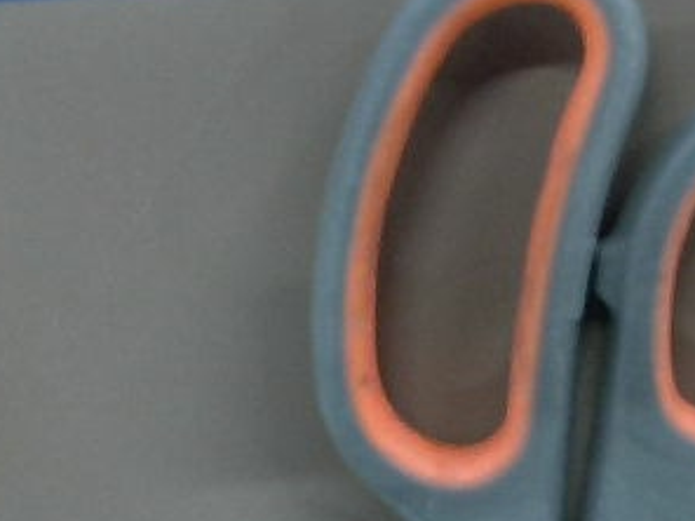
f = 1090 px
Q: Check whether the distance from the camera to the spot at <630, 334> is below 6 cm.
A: No.
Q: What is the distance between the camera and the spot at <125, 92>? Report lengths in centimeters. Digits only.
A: 14.8
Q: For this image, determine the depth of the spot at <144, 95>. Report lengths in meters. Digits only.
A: 0.148
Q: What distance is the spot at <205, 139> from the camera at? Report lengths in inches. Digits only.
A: 5.8
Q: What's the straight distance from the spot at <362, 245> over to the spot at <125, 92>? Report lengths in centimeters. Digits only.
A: 3.7
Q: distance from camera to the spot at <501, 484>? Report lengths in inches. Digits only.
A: 5.5
